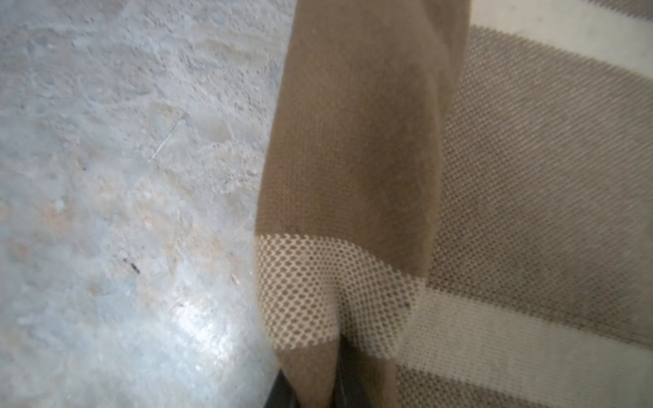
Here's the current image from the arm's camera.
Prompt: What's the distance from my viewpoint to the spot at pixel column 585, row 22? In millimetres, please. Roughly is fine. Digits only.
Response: 114

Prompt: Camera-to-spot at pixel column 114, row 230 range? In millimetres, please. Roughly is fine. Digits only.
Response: 101

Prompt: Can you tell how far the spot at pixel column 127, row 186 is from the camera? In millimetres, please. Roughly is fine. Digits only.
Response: 103

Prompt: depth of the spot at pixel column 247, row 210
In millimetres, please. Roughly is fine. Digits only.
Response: 107

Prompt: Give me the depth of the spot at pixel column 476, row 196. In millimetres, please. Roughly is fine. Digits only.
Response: 96

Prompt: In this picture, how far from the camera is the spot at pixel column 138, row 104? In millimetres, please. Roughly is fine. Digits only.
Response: 108

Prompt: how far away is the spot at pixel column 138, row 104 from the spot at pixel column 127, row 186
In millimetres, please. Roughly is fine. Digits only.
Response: 37

